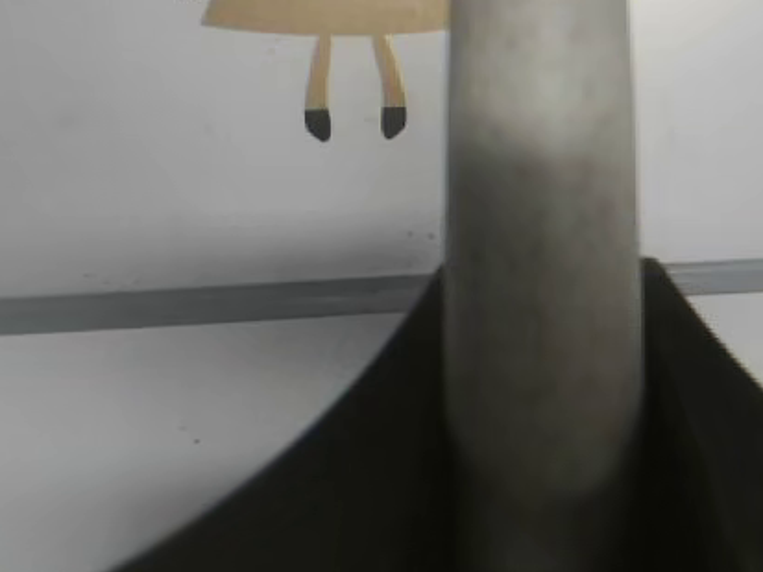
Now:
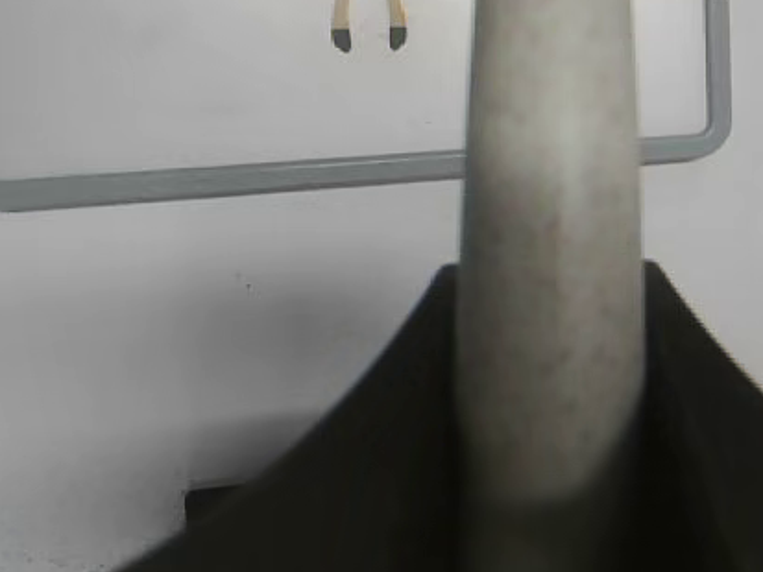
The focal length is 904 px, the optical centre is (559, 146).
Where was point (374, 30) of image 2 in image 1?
[361, 111]
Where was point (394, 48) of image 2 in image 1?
[389, 136]
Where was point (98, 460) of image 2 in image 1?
out of view
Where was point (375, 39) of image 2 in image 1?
[363, 124]
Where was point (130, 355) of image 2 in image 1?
[46, 525]
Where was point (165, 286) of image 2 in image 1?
[90, 441]
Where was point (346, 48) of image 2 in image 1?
[324, 136]
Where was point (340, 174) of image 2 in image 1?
[314, 302]
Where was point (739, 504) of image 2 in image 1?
on the gripper
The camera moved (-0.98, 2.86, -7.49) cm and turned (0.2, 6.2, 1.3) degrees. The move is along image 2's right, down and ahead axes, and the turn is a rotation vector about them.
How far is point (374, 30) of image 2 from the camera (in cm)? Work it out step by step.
In image 1: (361, 111)
Lens distortion: small
Corrected for the turn = (361, 111) rotated by (-0.2, -6.2, -1.3) degrees = (255, 119)
Parallax in x = 255 - 374 = -119 px
Pixels from centre = 255 - 559 = -304 px
Depth = (focal length * move right - pixels from centre * move ahead) / parallax = (904 * (-0.98) - (-304) * (-7.49)) / (-119) = (-885.92 - 2276.96) / (-119) = -3162.88 / (-119) = 26.6 cm
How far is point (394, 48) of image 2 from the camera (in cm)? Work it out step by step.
In image 1: (389, 136)
Lens distortion: small
Corrected for the turn = (389, 136) rotated by (-0.2, -6.2, -1.3) degrees = (285, 144)
Parallax in x = 285 - 394 = -109 px
Pixels from centre = 285 - 559 = -274 px
Depth = (focal length * move right - pixels from centre * move ahead) / parallax = (904 * (-0.98) - (-274) * (-7.49)) / (-109) = (-885.92 - 2052.26) / (-109) = -2938.18 / (-109) = 27.0 cm
